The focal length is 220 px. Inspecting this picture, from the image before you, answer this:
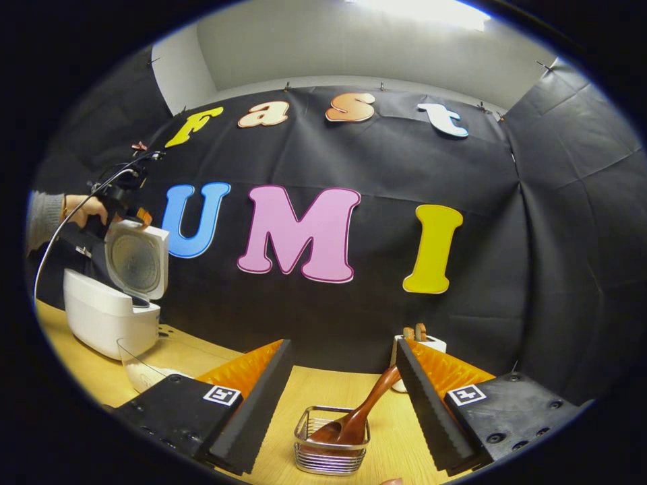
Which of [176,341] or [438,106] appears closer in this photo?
[176,341]

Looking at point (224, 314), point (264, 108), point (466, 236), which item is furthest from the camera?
point (264, 108)

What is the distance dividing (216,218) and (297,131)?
48.5cm

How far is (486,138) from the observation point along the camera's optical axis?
0.645 metres

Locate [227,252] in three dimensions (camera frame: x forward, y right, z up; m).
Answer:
(0.667, -0.319, -0.034)

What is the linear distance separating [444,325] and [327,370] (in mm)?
415

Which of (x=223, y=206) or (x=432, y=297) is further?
(x=223, y=206)

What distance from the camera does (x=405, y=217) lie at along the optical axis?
0.615 m

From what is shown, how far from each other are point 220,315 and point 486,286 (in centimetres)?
90.2

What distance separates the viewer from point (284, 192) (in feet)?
2.214

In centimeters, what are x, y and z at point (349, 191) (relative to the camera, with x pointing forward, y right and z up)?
(65.3, 7.9, 18.0)

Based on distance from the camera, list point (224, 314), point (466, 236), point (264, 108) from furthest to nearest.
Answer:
1. point (264, 108)
2. point (224, 314)
3. point (466, 236)

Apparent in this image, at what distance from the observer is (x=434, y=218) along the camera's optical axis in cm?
59.9

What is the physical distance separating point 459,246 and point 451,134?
1.766 ft

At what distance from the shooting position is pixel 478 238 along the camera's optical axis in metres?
0.567

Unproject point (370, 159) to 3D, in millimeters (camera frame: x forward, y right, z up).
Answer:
(677, 154, 324)

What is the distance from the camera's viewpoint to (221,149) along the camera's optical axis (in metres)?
0.762

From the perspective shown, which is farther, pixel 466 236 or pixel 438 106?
pixel 438 106

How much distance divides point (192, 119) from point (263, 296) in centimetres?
117.0

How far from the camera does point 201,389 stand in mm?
63

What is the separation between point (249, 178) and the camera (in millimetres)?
708

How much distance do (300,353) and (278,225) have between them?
0.472 metres

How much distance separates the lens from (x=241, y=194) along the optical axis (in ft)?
2.282
